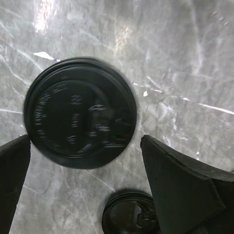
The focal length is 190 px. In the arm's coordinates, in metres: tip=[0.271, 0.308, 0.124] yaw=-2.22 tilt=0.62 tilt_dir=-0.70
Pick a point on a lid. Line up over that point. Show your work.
Lid: at (80, 113)
Spot straight below the gripper: (85, 139)
Error right in the image ≈ -0.003 m
Error up in the image ≈ 0.022 m
Image right, in the arm's axes = (cos(yaw), sin(yaw)) = (cos(-2.22), sin(-2.22)) = (-0.605, -0.797)
Image up, in the arm's axes = (-sin(yaw), cos(yaw)) = (0.797, -0.605)
Move = error right × image right + error up × image up = -0.003 × (-0.605, -0.797) + 0.022 × (0.797, -0.605) = (0.019, -0.011) m
Goal = tip + move = (0.271, 0.308) + (0.019, -0.011) = (0.290, 0.297) m
Length of the move = √(0.019² + (-0.011)²) = 0.022 m
Lined up before the move (within 0.02 m)? 0.022 ≥ 0.02, so no
